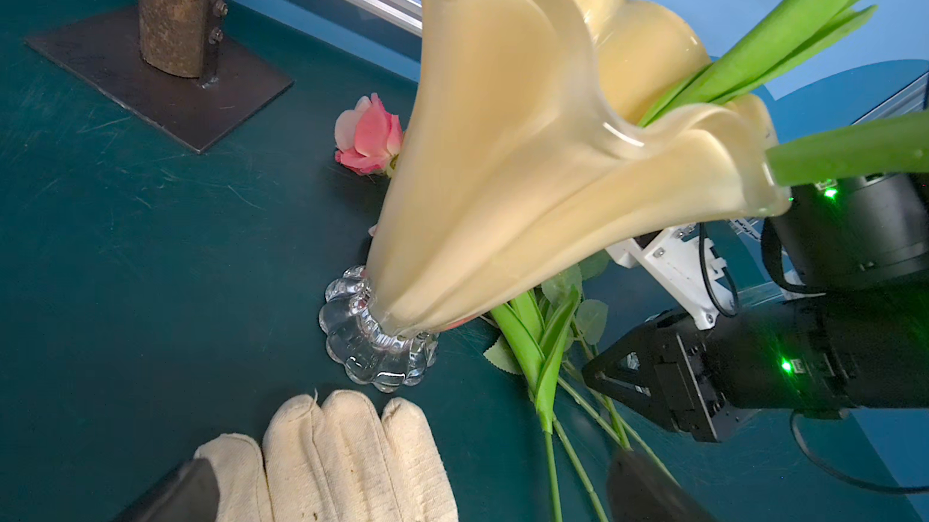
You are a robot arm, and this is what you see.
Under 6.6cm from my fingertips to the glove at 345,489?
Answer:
No.
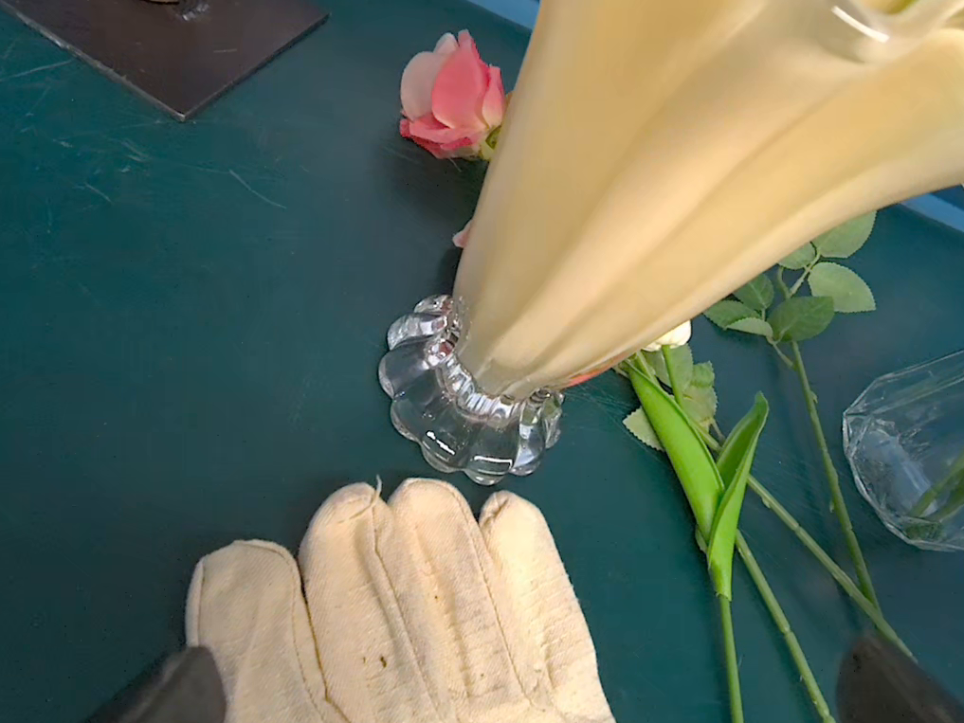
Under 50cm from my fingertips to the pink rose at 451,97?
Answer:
Yes.
